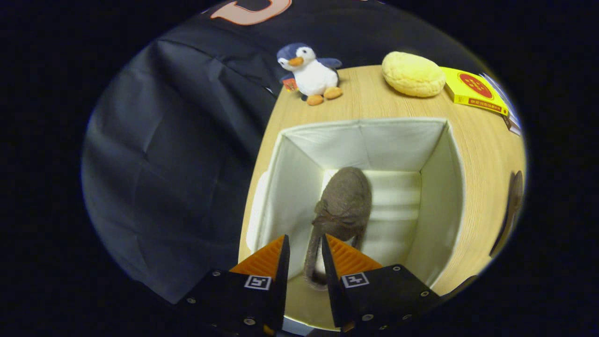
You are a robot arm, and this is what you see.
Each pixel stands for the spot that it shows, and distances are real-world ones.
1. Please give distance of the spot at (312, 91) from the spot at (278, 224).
38.2 centimetres.
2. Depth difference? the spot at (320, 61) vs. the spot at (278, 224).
11.9 centimetres.
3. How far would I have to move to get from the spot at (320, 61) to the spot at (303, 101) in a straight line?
17.4 centimetres.
